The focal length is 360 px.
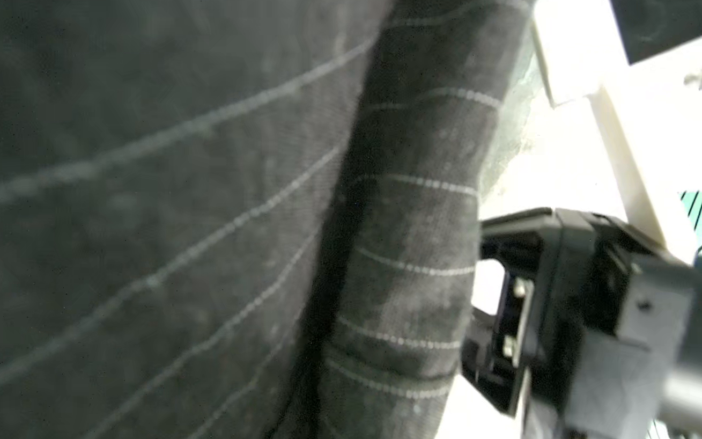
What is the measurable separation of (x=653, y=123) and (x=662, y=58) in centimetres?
1.7

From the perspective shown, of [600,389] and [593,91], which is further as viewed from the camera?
[593,91]

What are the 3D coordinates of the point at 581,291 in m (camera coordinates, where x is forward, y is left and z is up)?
(0.108, -0.073, -0.021)

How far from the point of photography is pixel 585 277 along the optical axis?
0.354 ft

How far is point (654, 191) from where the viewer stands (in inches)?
4.00

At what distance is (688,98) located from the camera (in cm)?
10.3

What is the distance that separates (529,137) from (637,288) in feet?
0.524

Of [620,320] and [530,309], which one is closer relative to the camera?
[620,320]

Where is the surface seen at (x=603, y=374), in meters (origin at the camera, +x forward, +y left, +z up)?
(0.087, -0.065, -0.038)

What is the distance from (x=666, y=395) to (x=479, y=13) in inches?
4.39

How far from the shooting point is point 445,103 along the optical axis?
0.056 m

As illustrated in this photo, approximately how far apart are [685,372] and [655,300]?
0.106 ft

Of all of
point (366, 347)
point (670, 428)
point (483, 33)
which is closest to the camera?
point (483, 33)

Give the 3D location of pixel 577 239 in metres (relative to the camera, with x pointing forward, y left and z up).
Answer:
(0.109, -0.071, -0.006)

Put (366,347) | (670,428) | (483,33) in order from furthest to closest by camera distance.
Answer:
(670,428)
(366,347)
(483,33)

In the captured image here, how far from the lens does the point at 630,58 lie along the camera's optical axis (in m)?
0.106

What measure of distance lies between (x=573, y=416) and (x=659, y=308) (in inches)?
1.37

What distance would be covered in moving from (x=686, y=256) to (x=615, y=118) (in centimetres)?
4.3

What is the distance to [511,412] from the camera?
0.383 ft

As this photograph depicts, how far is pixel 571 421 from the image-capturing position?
0.092 metres

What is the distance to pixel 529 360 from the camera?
0.113 m

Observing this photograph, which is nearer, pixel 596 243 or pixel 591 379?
pixel 591 379

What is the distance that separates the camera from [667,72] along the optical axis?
0.337ft
